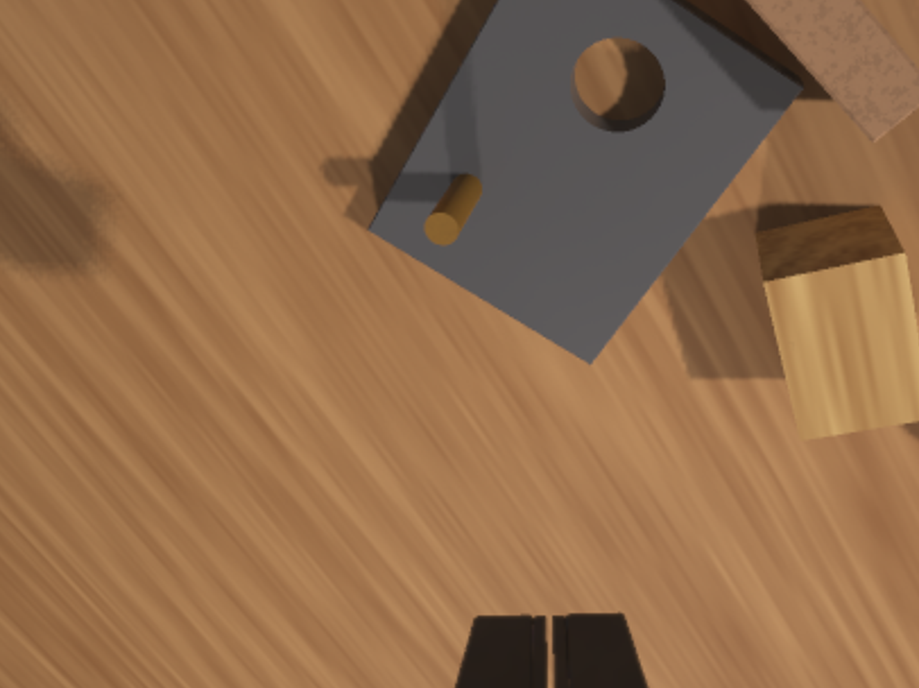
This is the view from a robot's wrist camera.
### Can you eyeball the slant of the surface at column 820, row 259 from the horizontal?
89 deg.

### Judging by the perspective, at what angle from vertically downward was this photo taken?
32 deg.

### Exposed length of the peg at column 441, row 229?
0.026 m.

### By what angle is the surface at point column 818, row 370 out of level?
0 deg.

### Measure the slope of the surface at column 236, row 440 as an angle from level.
0 deg.

